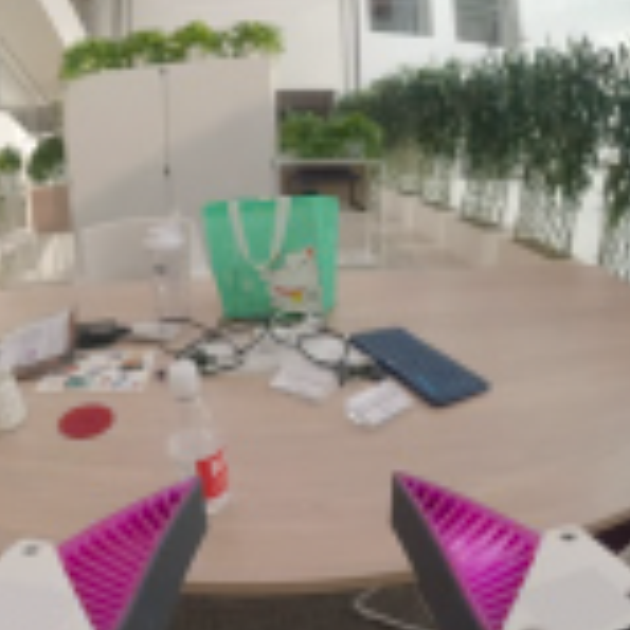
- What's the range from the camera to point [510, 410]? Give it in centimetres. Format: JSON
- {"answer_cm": 66.1}
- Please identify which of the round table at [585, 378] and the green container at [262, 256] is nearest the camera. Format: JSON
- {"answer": "round table"}
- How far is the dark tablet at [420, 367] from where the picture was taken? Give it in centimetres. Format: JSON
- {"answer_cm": 77.0}
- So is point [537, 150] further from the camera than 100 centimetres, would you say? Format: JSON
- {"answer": true}
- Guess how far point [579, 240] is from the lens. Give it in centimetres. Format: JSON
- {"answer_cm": 289.1}
